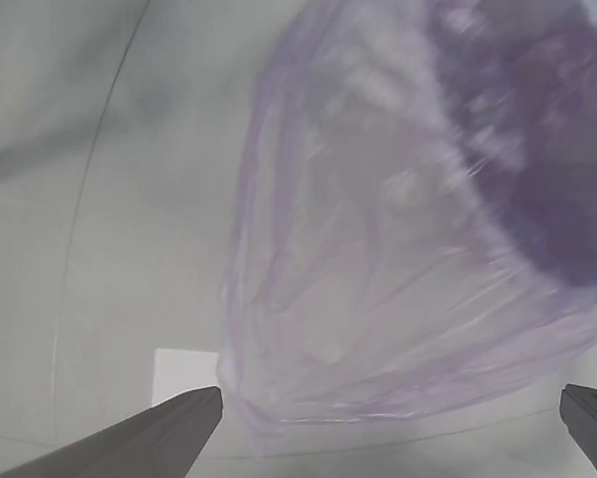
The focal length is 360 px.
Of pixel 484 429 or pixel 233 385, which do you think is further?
pixel 484 429

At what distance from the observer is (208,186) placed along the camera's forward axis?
0.330 meters

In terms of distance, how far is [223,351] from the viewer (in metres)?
0.326

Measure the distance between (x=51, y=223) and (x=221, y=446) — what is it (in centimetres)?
24.3

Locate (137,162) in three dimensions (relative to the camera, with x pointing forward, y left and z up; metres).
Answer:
(0.312, 0.142, 0.064)

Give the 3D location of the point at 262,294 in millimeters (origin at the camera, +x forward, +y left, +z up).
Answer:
(329, 33, -50)

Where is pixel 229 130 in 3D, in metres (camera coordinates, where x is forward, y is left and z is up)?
(0.337, 0.067, 0.100)

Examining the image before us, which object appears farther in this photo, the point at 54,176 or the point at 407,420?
the point at 407,420

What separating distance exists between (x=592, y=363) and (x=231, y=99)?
0.698 m

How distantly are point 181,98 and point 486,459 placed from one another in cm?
56.8

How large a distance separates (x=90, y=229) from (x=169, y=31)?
195 millimetres

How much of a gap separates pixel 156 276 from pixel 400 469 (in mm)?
334

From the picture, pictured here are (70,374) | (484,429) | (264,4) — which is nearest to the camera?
(70,374)

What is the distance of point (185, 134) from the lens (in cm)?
32.5

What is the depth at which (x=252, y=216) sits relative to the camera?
333mm

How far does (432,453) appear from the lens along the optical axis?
0.386 m

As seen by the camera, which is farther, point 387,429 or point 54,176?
point 387,429

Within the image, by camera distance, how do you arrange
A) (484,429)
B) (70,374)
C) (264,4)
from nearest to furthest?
(70,374), (264,4), (484,429)

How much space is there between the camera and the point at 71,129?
29.3cm

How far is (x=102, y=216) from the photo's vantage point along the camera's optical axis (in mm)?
301

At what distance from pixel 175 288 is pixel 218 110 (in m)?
0.165

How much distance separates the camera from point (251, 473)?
0.324m

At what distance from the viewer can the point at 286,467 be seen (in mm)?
334
